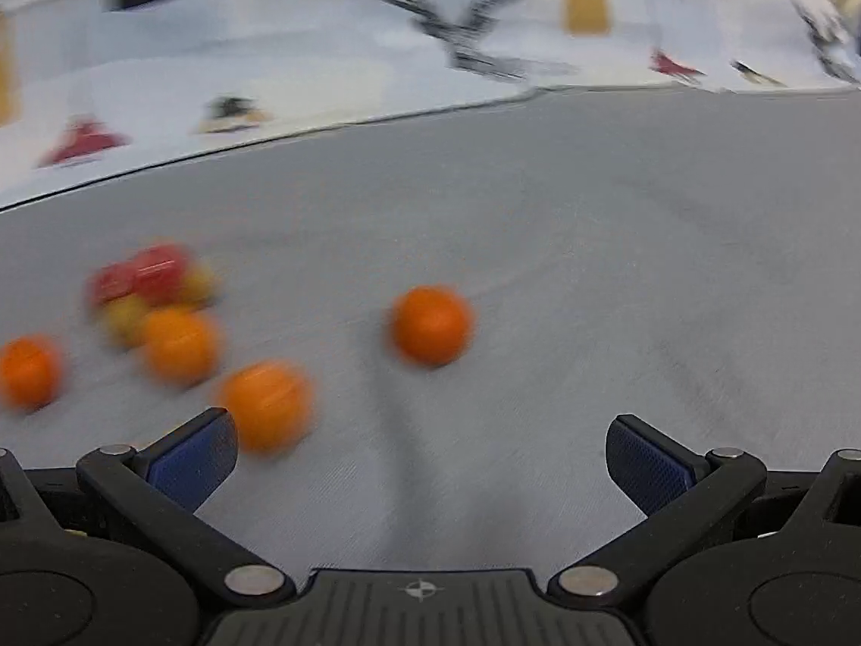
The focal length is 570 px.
need width of the orange at (430, 320)
1. 2.5cm
2. 5.1cm
3. 3.6cm
4. 7.3cm
3

Which is nearest the camera out of the orange at (430, 320) and the grey sheet at (789, 279)?
1. the orange
2. the grey sheet
1

Work out how far the red fruit at (161, 265) is from the camera's viewpoint.
1. 37.4cm
2. 26.6cm
2

